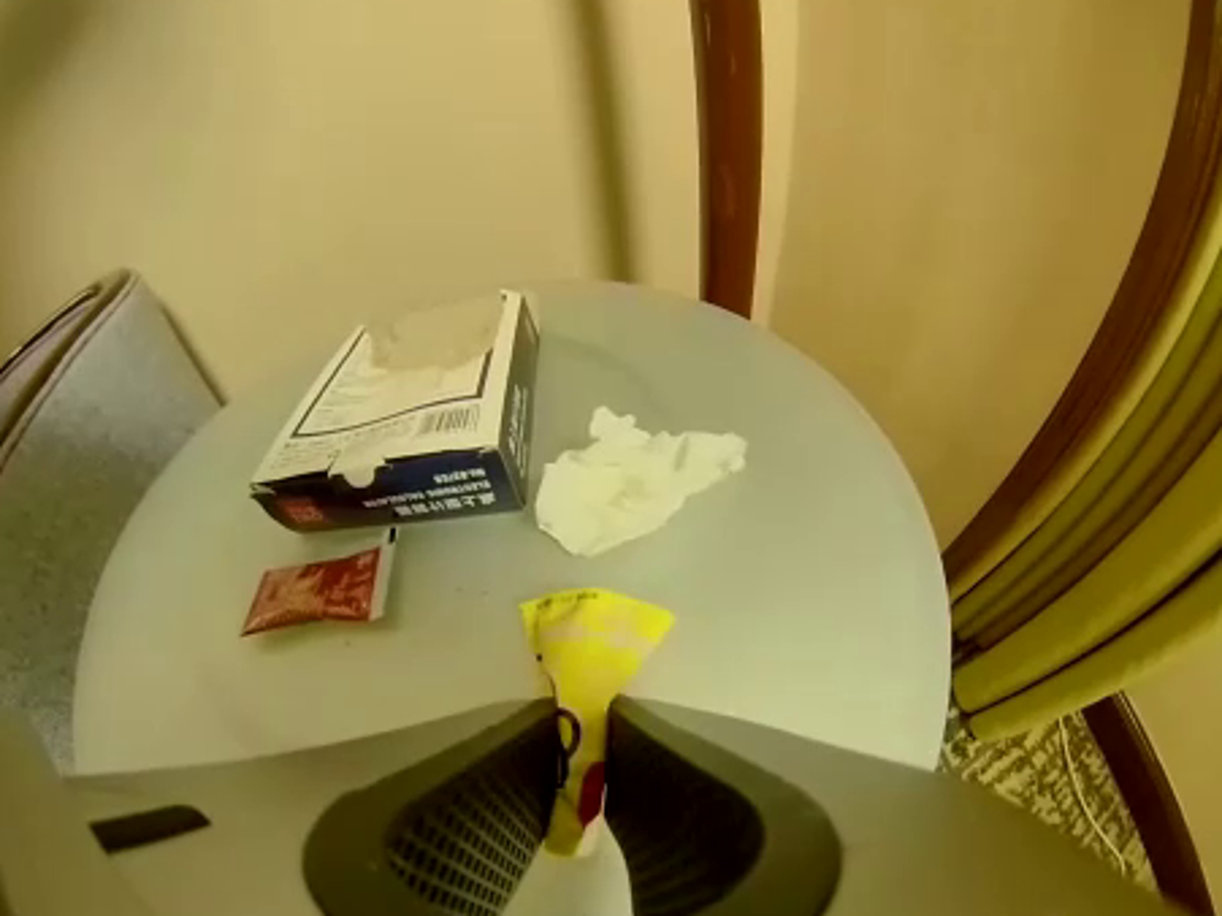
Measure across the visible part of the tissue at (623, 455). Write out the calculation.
Physical span ≈ 5.3 cm
Opposite edges: (593, 413), (668, 520)
Apparent span = √((668 − 593)² + (520 − 413)²) = 131 px
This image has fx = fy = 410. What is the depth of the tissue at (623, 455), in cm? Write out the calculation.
Depth = focal length × physical span ÷ apparent span = 410 × 5.3 ÷ 131 = 16.6 cm
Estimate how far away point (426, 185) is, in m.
0.490
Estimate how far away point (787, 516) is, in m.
0.165
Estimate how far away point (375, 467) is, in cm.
15.1
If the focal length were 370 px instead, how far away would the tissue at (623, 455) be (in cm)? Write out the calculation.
Depth = focal length × physical span ÷ apparent span = 370 × 5.3 ÷ 131 = 15.0 cm
